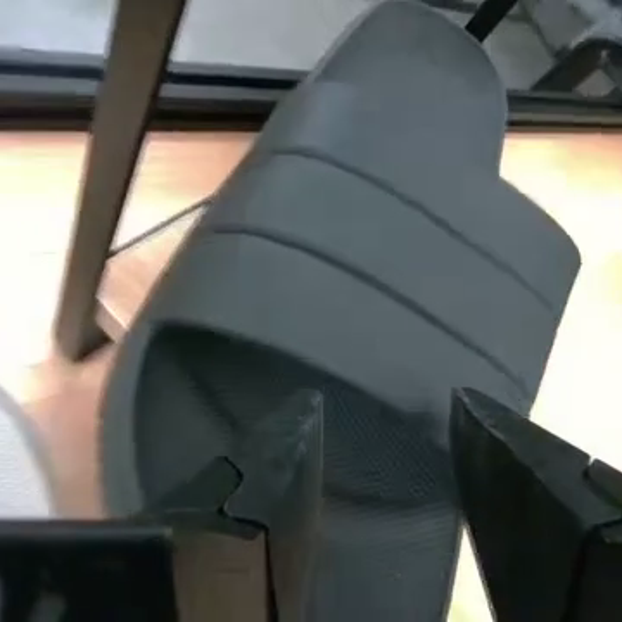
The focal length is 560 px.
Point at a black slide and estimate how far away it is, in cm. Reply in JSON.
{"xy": [365, 284], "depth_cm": 12.2}
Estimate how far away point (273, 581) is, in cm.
6.7
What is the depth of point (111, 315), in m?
0.14
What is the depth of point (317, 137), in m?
0.13
